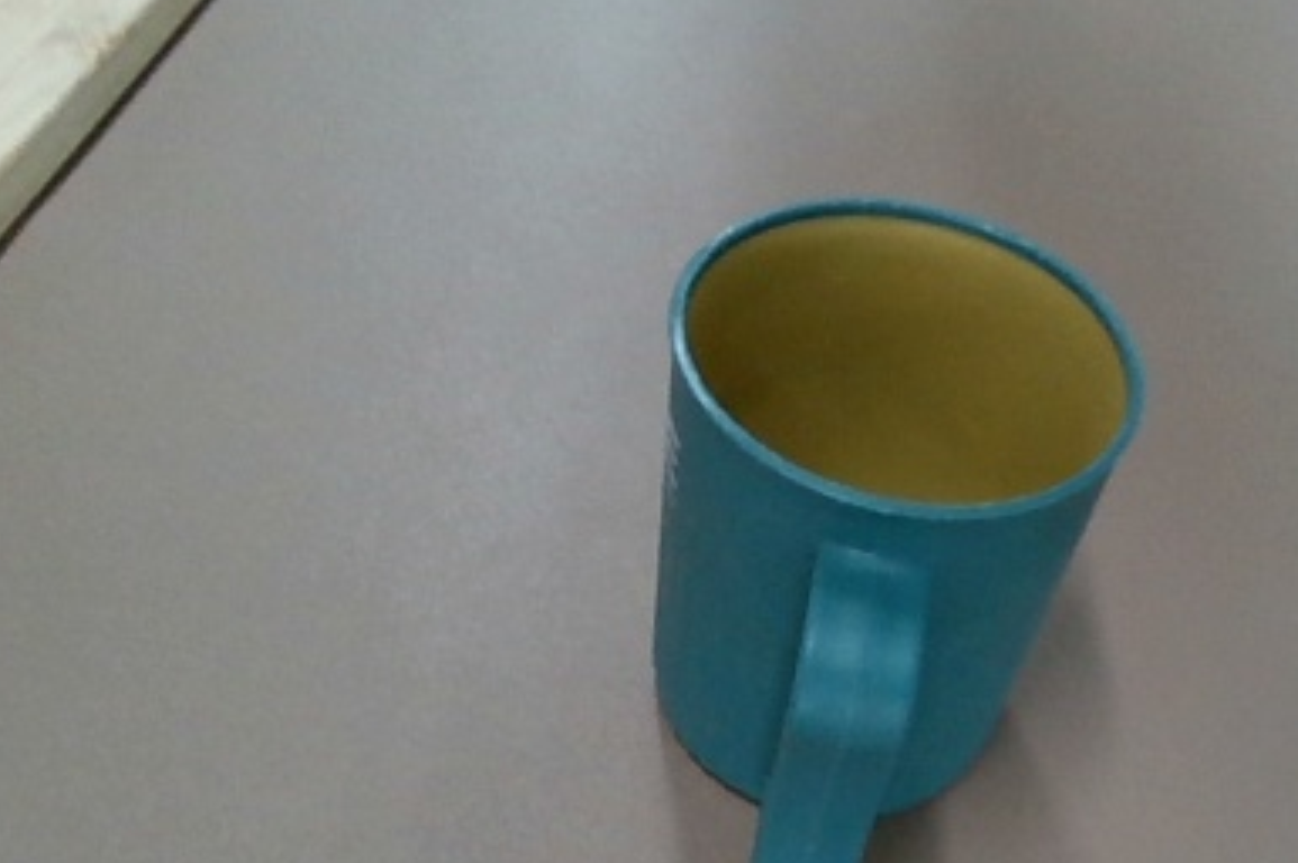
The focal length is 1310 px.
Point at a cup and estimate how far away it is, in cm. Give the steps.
Position in the image: (908, 396)
Endpoints: (711, 770), (969, 222)
Apparent size = sqrt((969 - 711)^2 + (770 - 222)^2) = 606 px
Actual size ≈ 11.6 cm
Depth = focal length * actual size / apparent size = 1310 * 11.6 / 606 = 25.1 cm
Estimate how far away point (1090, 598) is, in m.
0.316
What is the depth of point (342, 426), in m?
0.317
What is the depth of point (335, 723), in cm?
26.0
